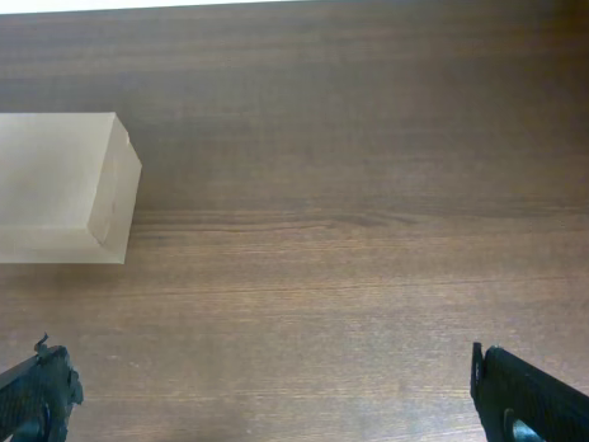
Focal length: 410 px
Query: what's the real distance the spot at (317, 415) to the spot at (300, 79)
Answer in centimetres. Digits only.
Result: 43.8
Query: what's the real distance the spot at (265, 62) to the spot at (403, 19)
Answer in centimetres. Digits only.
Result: 24.0
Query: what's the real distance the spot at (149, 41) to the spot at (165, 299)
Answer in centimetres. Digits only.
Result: 41.5
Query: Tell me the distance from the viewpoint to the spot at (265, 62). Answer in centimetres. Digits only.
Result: 60.6
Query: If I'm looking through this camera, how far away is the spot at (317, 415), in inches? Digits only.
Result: 15.4
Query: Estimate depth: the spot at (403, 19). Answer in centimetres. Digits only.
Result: 66.1
